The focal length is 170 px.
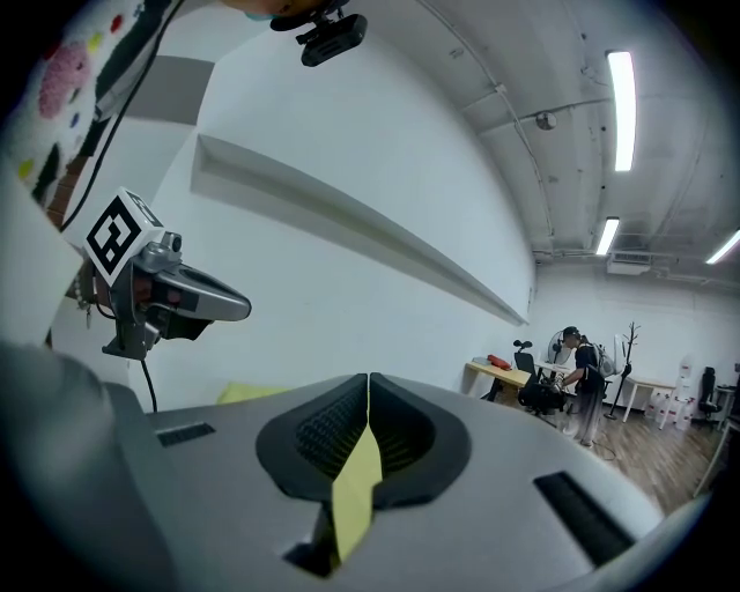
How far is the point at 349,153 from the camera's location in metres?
0.60

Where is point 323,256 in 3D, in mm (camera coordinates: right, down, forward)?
(-222, -142, 726)

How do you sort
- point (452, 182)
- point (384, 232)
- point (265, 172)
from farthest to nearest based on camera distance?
point (452, 182) → point (384, 232) → point (265, 172)

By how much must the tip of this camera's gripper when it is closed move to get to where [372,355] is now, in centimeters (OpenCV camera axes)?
(-0.3, 31.3, 81.5)

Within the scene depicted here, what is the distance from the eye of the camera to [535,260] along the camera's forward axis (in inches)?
138.87

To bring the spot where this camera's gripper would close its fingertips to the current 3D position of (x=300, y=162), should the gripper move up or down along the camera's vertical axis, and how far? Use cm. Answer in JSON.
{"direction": "up", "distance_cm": 48.6}

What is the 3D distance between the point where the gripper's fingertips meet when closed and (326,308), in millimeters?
677

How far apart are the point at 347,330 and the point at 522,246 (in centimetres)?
325.4

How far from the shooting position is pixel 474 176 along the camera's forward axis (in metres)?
1.26

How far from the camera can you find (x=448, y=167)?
1007 mm

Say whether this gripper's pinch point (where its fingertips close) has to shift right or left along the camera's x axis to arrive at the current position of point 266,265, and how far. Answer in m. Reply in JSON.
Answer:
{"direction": "left", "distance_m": 0.402}

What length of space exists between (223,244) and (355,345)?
0.72m

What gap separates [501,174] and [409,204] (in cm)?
209.0

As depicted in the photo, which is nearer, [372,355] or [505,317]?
[372,355]

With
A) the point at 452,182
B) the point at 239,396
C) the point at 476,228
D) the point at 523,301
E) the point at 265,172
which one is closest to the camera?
the point at 239,396

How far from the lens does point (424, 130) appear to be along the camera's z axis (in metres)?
0.87

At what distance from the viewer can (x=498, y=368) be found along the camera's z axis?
1.59 metres

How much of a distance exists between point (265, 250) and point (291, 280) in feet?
0.51

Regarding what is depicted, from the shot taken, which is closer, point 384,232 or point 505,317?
point 384,232

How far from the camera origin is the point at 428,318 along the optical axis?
3.867 feet

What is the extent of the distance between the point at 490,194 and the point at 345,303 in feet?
6.05

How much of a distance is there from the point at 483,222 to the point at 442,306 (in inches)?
34.26

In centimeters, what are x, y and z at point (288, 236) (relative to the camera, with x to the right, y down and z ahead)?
(-34.2, -20.9, 63.4)

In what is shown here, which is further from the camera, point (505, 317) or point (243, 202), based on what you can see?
point (505, 317)

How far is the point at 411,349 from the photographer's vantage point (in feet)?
3.62

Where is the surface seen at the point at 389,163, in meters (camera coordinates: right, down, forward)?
(0.067, -0.591, 0.715)

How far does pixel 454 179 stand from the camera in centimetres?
105.8
